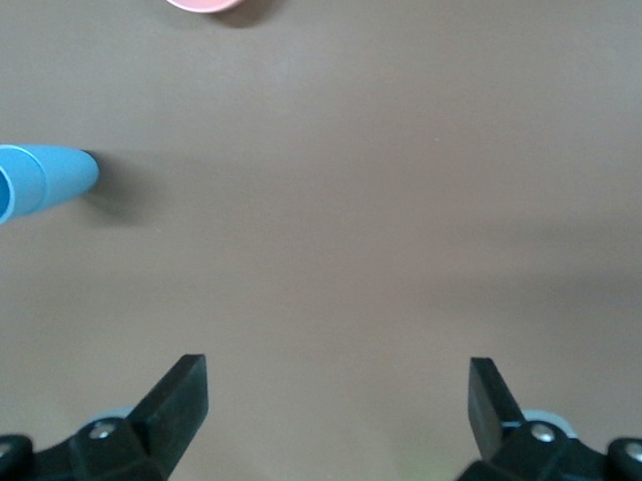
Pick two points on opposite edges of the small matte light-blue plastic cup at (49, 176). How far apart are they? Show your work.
Actual size ~ 7.2 cm
Endpoints: (49, 145), (49, 207)
Size in the image = 207 - 145 = 62 px
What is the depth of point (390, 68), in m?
0.537
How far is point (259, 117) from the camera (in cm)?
55.8
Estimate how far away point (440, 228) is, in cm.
57.5
